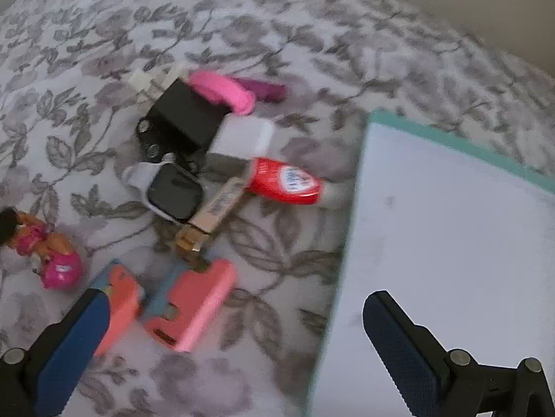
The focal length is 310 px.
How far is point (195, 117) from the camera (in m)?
0.24
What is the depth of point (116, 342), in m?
0.20
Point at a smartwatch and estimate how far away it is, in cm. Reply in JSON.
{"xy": [169, 189], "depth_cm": 19.7}
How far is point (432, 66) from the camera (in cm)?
28.9
